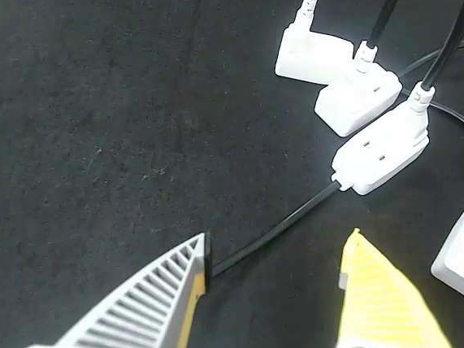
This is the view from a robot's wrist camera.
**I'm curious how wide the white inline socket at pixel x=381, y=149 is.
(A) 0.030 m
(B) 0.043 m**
A

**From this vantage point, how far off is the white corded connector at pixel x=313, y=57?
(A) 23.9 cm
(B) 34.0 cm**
A

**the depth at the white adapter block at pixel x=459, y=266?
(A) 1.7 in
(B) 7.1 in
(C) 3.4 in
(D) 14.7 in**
B

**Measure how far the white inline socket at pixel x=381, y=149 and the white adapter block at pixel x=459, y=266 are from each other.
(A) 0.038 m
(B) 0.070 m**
B

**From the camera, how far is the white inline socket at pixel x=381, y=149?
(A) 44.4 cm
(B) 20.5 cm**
B

